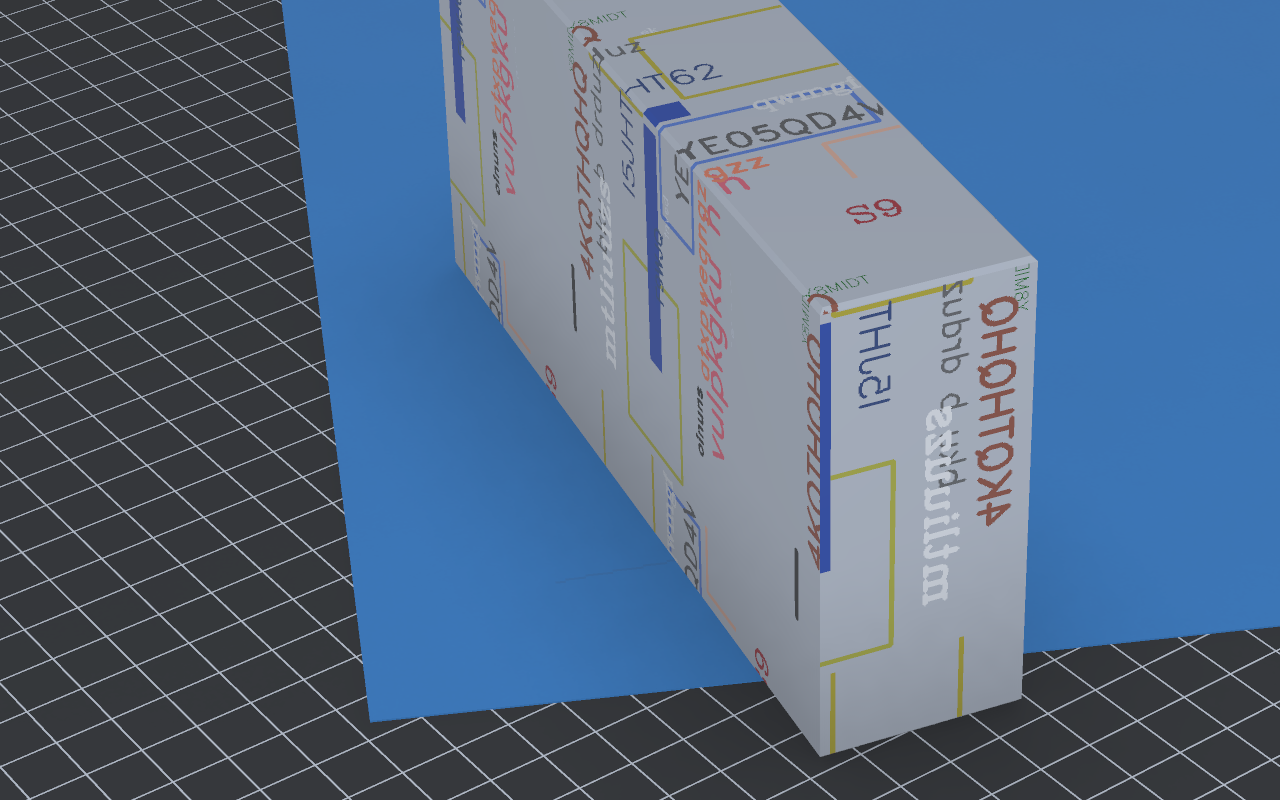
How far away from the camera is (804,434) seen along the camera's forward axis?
56.9 cm

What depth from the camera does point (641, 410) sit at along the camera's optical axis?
0.641 metres

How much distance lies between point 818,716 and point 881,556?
3.0 centimetres

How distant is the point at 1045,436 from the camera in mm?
673

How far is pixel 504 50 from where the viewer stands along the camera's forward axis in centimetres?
66.5

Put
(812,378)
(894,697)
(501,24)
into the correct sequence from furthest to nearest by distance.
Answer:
1. (501,24)
2. (894,697)
3. (812,378)

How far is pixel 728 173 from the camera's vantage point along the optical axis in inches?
23.04

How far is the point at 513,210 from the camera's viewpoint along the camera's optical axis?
68.3 centimetres

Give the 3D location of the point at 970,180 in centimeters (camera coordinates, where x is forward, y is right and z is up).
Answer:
(75.0, 6.6, 4.4)

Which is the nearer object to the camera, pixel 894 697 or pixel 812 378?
pixel 812 378

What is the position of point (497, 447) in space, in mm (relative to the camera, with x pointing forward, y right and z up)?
(675, -26, -9)

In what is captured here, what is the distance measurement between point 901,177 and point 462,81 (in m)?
0.136

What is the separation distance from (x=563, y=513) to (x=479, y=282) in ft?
0.243

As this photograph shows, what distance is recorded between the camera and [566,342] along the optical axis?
0.672 meters

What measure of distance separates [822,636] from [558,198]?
4.36 inches

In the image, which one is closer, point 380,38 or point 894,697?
point 894,697

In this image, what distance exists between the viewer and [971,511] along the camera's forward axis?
583 mm

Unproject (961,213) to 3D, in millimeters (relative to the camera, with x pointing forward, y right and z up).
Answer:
(573, 49, 29)

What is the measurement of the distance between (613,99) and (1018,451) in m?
0.093

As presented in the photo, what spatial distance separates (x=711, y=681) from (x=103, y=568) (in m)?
0.111

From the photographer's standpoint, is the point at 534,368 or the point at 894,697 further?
the point at 534,368

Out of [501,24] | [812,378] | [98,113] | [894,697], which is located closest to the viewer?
[812,378]

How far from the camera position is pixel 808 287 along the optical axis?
556 mm
